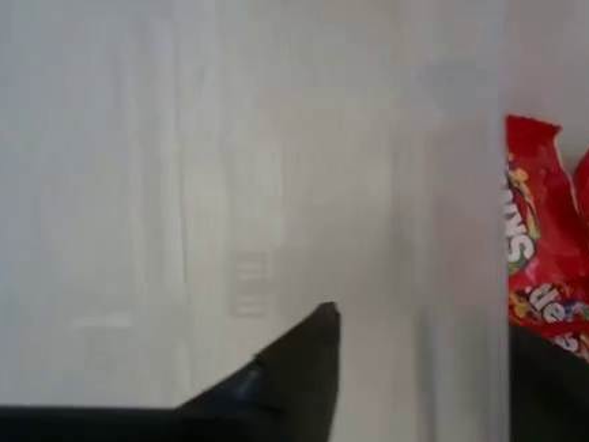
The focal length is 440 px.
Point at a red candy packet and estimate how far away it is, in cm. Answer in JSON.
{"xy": [550, 253], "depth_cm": 19.2}
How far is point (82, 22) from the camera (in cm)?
19.5
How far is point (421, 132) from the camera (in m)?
0.209
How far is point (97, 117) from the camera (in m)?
0.198
